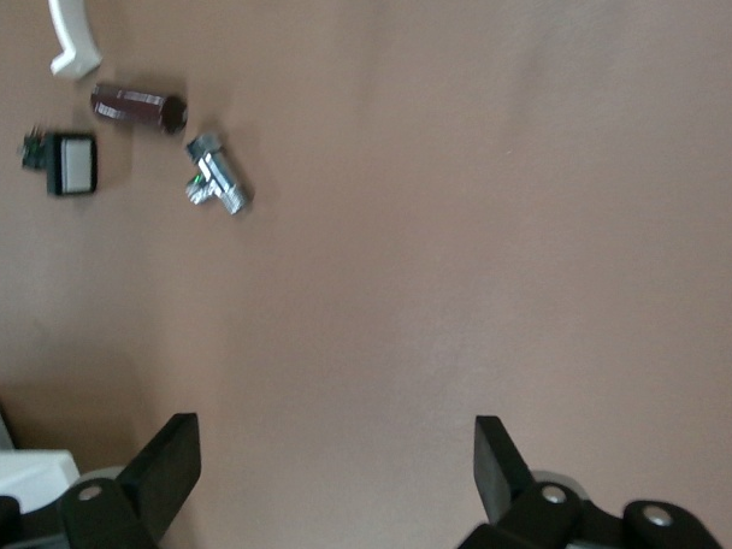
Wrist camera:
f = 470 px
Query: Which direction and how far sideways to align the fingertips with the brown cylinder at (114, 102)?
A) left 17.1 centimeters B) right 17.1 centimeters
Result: A
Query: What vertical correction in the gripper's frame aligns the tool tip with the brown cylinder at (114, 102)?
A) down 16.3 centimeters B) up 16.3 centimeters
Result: B
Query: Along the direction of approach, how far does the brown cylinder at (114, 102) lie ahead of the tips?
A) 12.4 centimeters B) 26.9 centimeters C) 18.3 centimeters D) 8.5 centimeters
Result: C
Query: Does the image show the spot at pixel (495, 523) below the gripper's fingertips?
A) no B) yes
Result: B
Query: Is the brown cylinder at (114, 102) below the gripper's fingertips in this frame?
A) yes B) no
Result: B
